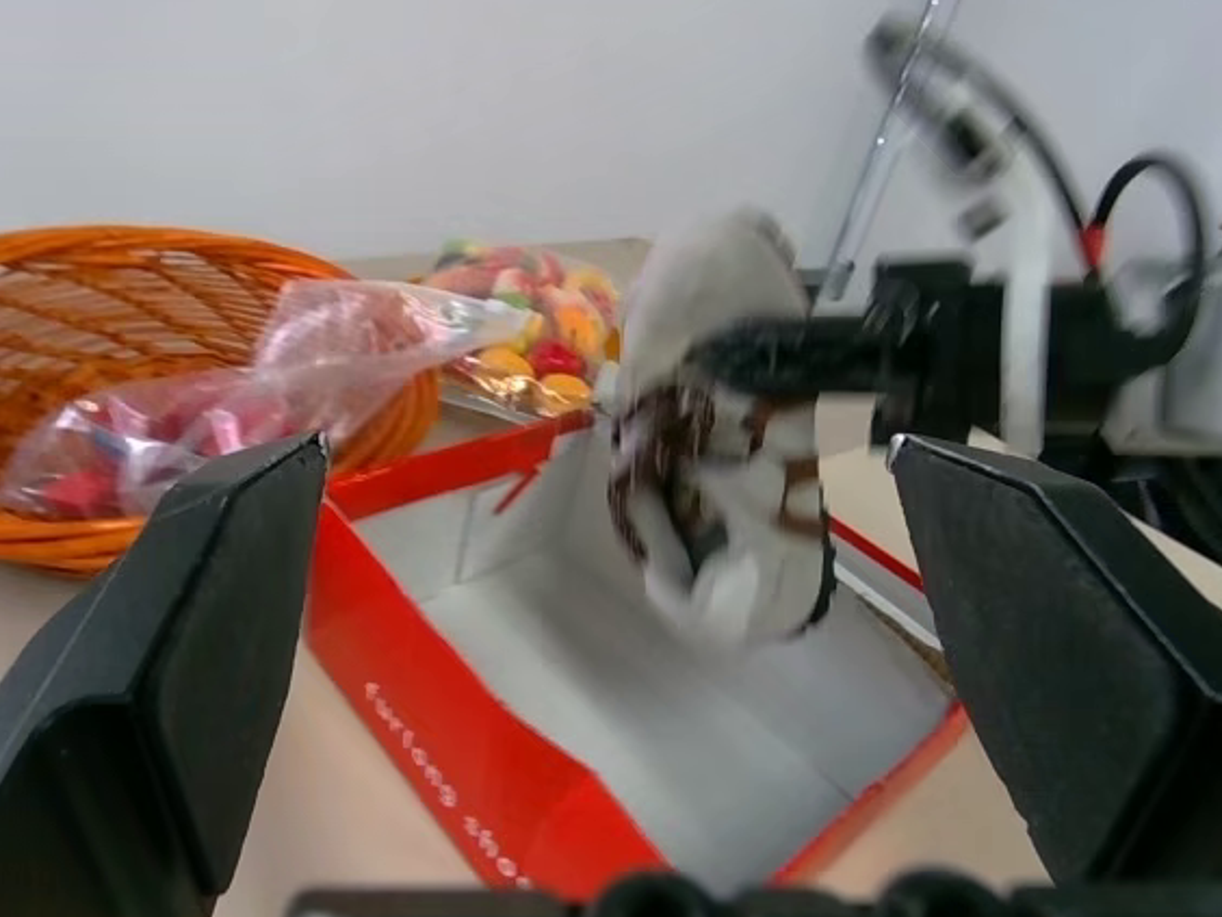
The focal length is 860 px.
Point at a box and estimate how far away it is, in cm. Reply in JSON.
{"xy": [462, 538], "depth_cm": 36.7}
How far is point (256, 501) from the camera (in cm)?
8.0
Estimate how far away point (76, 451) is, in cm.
32.9
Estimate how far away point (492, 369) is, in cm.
47.3
